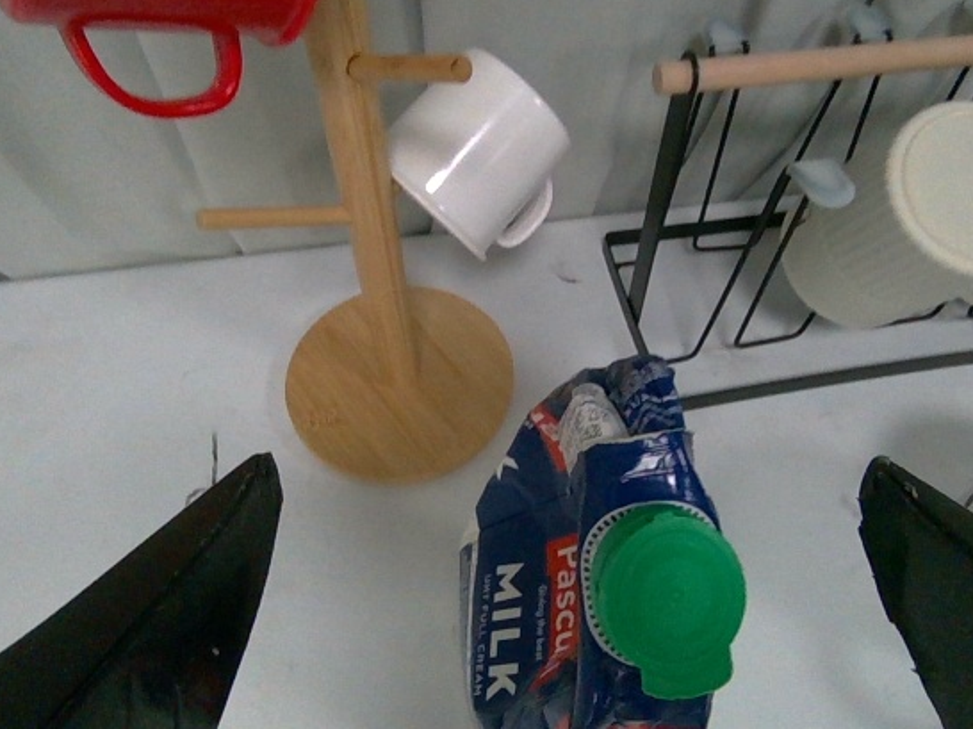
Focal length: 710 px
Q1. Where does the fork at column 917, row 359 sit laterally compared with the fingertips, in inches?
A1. The camera can't see the fork from here.

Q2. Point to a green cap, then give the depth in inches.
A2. column 665, row 601, 5.3 inches

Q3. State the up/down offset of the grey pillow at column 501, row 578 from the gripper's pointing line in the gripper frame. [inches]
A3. I can't see the grey pillow here.

